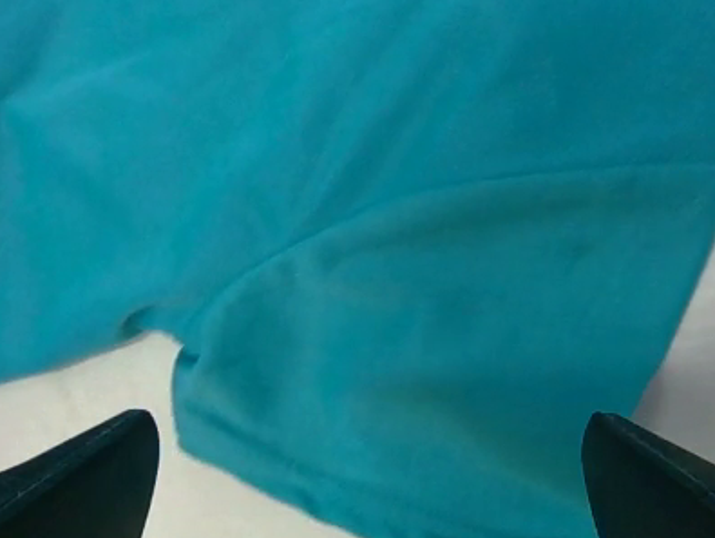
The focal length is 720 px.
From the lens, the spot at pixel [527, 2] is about 6.9 inches away.
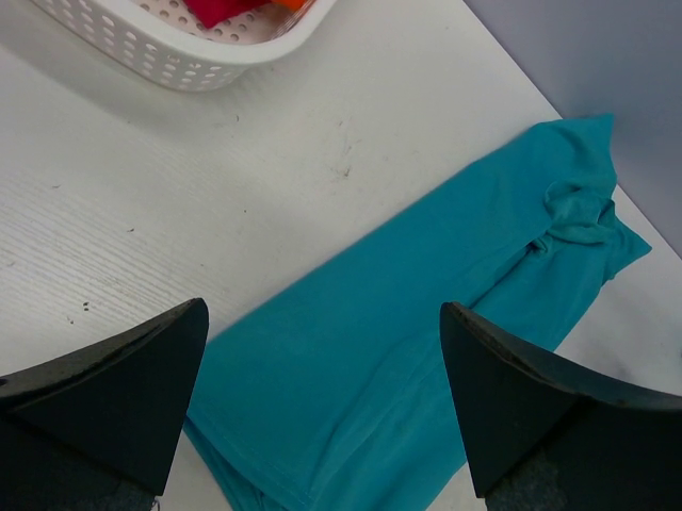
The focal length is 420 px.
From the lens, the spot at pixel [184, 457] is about 9.9 inches away.
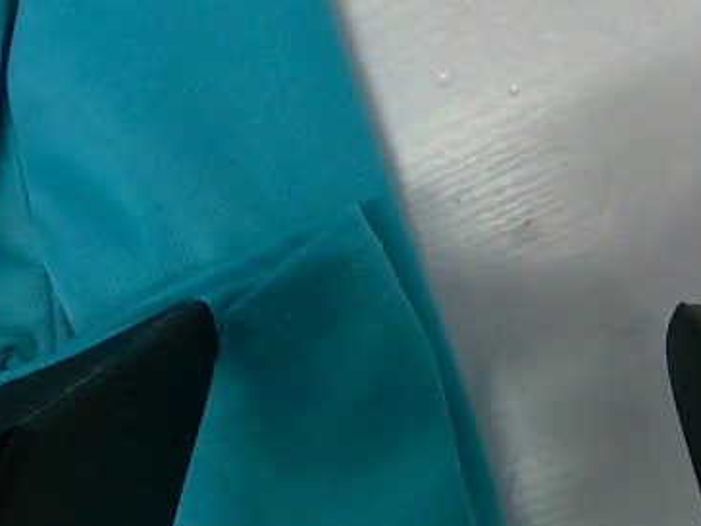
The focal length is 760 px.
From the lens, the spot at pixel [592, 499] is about 6.4 inches away.
